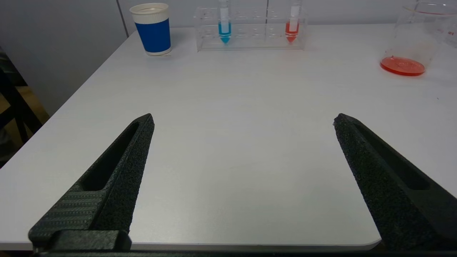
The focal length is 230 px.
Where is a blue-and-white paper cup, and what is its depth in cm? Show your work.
Pixel: (150, 13)
Endpoints: (137, 30), (169, 28)
Size in the image = √((169 − 137)² + (30 − 28)²) = 32 px
True size ≈ 6.4 cm
Distance = focal length × true size / size in the image = 230 × 6.4 / 32 = 46.0 cm
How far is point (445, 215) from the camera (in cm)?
6.5
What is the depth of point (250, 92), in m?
0.385
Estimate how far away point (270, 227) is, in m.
0.211
